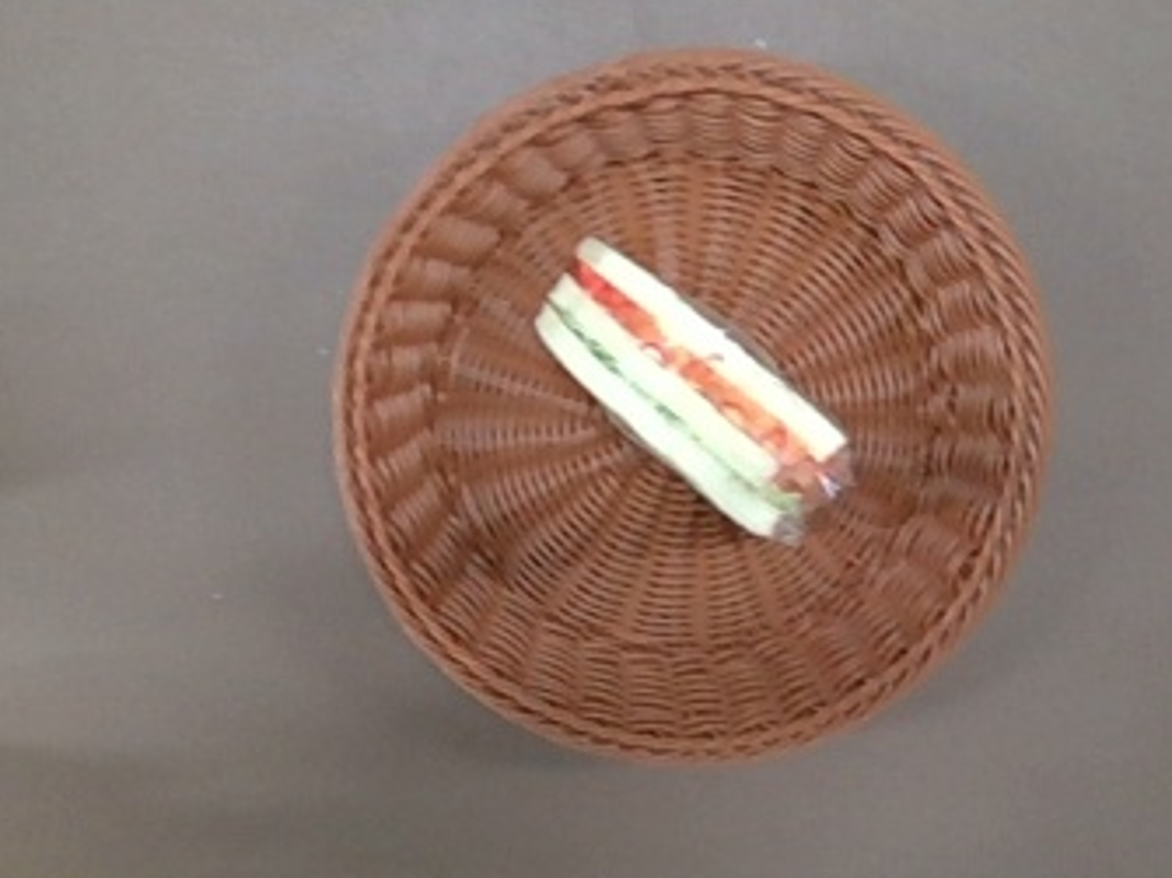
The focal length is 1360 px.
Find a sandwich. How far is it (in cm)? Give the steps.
Location: (687, 390)
Edge pixels: (644, 443), (733, 340)
Span in the image = √((733 − 644)² + (443 − 340)²) = 136 px
True span ≈ 5.1 cm
Depth = focal length × true span ÷ span in the image = 1360 × 5.1 ÷ 136 = 51.0 cm
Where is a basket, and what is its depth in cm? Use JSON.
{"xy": [488, 568], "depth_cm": 61.2}
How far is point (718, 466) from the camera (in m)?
0.50
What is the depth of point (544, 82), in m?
0.57
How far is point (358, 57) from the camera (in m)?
0.57
